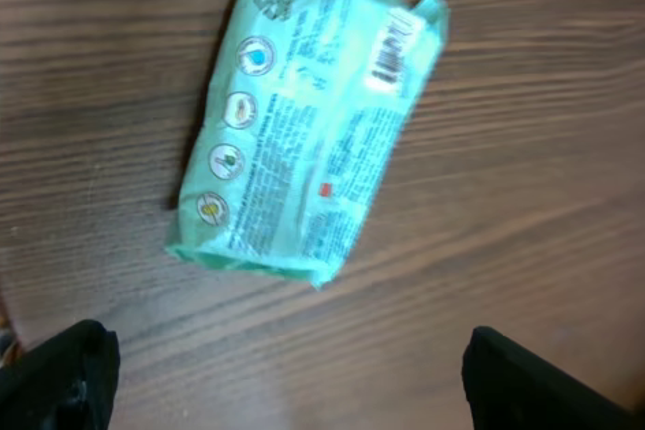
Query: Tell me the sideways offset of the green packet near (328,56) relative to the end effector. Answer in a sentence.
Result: I need to move sideways to line up with the green packet, and the move is 15 mm to the right.
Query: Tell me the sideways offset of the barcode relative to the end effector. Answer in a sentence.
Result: I need to move sideways to line up with the barcode, and the move is 41 mm to the right.
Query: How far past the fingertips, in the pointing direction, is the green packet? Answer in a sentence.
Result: Ignoring sideways offset, the green packet is ahead of the fingertips along the gripper's pointing direction by 86 mm.
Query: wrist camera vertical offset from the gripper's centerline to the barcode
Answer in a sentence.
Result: The up/down move of the end effector in its own frame that lines it up with the barcode is 53 mm up.
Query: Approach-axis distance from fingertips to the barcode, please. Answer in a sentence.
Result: The gripper's remaining advance to be level with the barcode is 95 mm.
